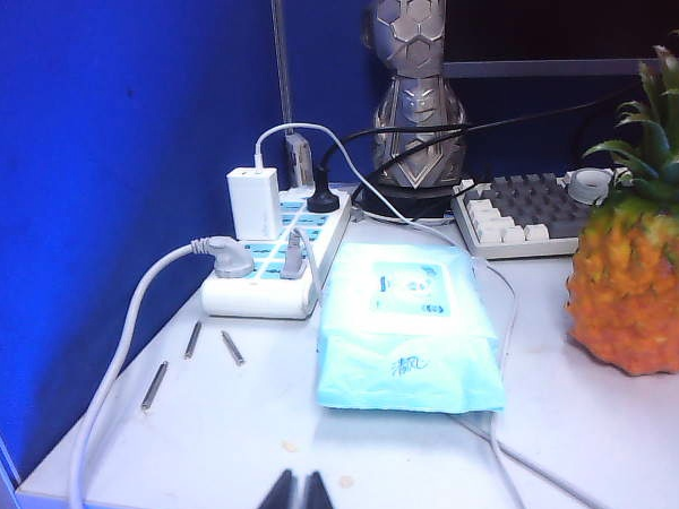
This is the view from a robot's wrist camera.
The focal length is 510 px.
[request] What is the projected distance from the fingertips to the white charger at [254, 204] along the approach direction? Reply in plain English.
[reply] Looks like 41.9 cm.
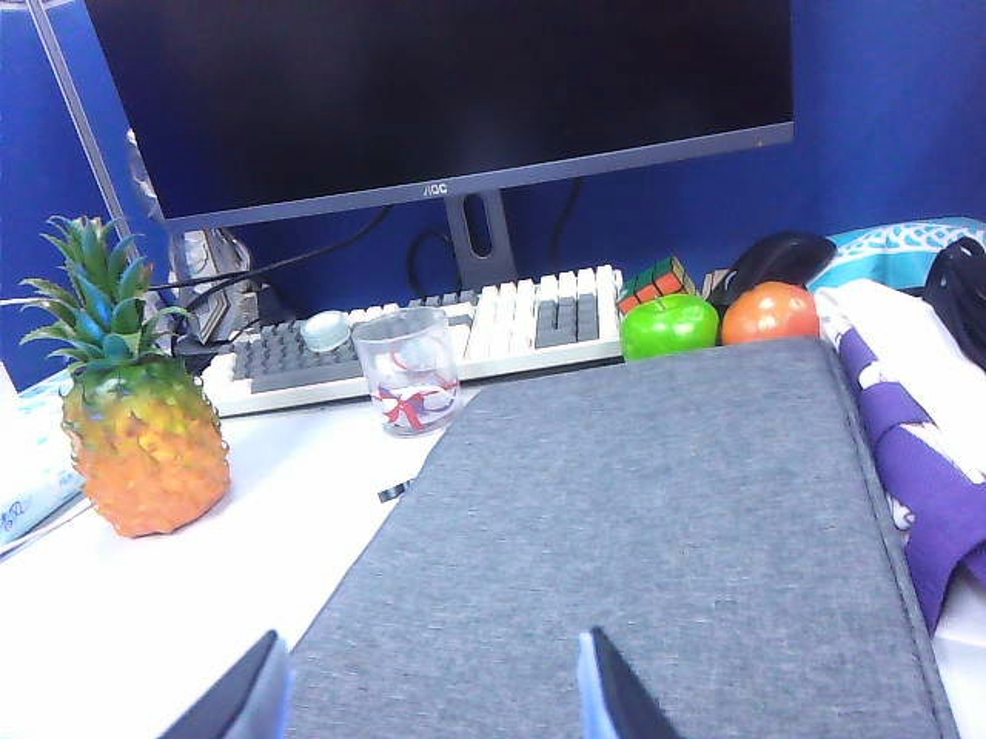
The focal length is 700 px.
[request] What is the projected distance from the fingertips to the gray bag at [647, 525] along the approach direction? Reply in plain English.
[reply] Looks like 21.3 cm.
